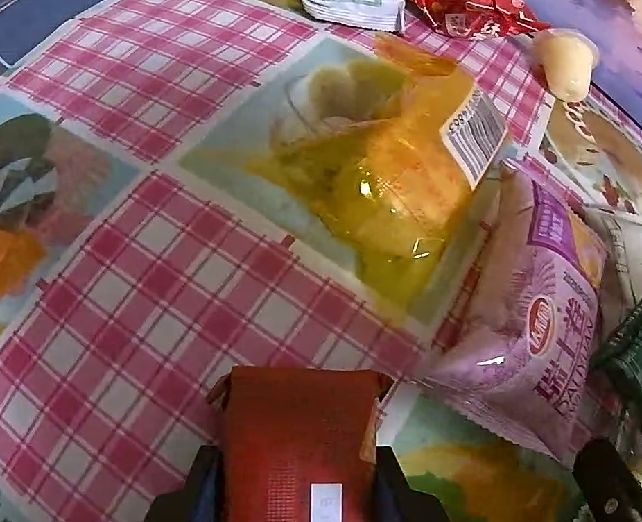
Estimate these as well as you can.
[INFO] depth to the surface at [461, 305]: 15.3 cm
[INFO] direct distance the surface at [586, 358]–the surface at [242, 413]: 10.9 cm
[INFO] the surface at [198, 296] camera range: 13.7 cm
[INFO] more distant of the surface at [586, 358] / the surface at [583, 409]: the surface at [583, 409]
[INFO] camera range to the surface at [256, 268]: 14.5 cm
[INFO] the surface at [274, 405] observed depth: 10.2 cm
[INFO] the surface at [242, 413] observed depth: 10.0 cm
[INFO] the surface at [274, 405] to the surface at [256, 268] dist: 5.6 cm
